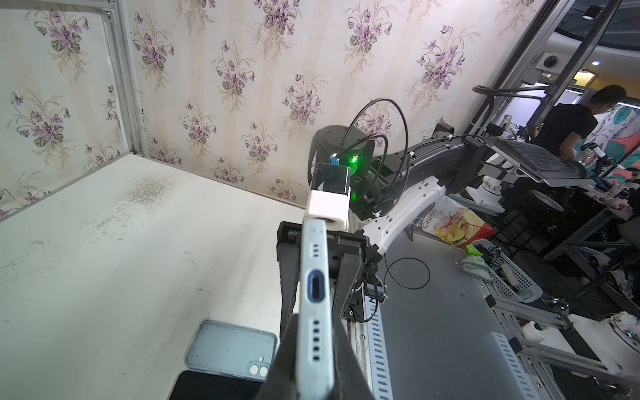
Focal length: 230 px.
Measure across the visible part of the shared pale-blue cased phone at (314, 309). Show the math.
Real span: about 1.0 cm
Opposite edges: (299, 309), (330, 309)
Apparent span = 330 - 299 = 31 px
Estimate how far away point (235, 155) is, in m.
0.803
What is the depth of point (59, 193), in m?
0.552
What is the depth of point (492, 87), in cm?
61.4
